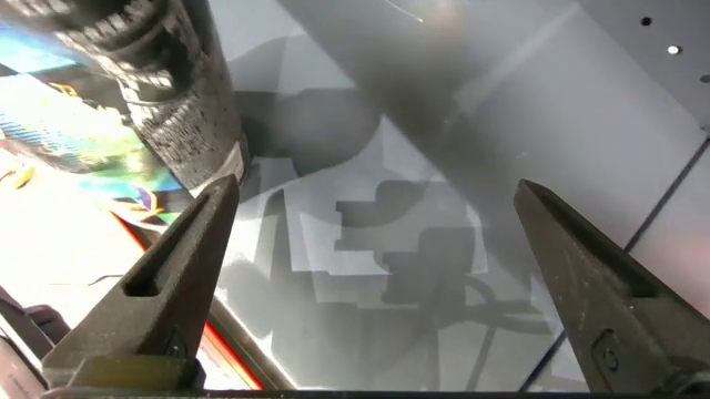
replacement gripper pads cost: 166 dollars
Checking: how far is the can at (191,124) from my camera right now, in cm? Say it as you would aloud.
Eleven centimetres.

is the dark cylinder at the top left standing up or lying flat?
it looks like it's standing upright.

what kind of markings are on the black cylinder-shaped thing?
small white printed text

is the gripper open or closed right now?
it's open

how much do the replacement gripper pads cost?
166 dollars

